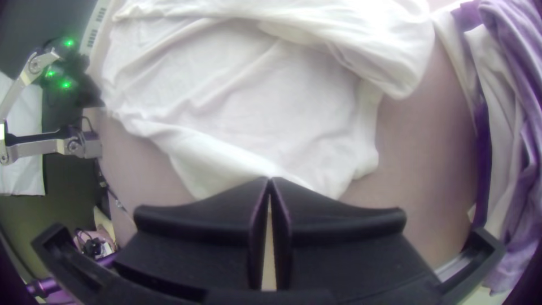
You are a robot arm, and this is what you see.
Compared with point x=292, y=142, is point x=189, y=56 closer to the camera? Yes or no? Answer: No.
Where along the depth axis is point x=236, y=108, counting from the camera? I need it in cm. Answer in a sentence. Answer: I'd say 22.3cm.
what depth is point x=352, y=75 at
I need it in cm. Answer in a sentence. Answer: It's 18.0cm away.
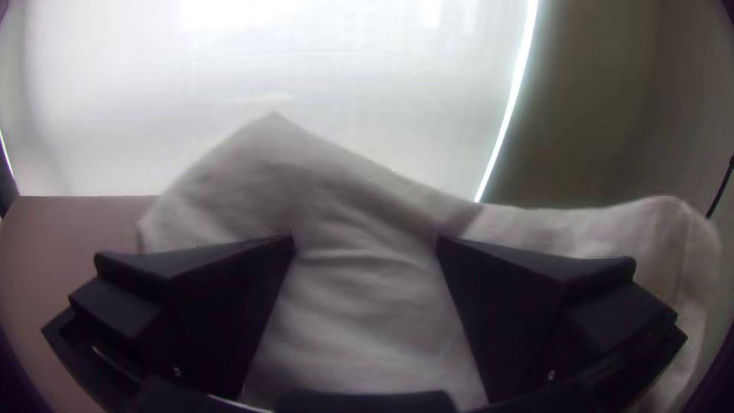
Compared with point x=232, y=65, is point x=482, y=261 closer to the camera? Yes or no? Answer: Yes.
Where along the depth axis is point x=537, y=40, counting from the camera? I need it in cm. Answer in a sentence. Answer: I'd say 46.5cm.
what depth is point x=243, y=37 at
I need it in cm. Answer in a sentence. Answer: It's 38.0cm away.
